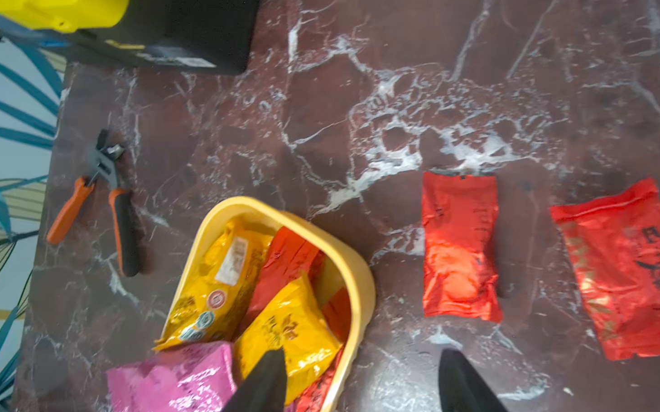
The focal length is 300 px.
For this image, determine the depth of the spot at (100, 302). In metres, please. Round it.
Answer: 0.46 metres
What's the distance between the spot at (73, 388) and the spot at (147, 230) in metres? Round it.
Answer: 0.25 metres
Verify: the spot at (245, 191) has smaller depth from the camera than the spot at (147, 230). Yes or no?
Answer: yes
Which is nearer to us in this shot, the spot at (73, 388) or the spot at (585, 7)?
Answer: the spot at (585, 7)
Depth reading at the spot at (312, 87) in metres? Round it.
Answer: 0.31 metres
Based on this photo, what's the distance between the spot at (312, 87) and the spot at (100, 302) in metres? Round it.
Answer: 0.41 metres
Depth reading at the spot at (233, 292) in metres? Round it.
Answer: 0.28 metres
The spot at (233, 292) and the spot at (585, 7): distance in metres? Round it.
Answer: 0.35 metres
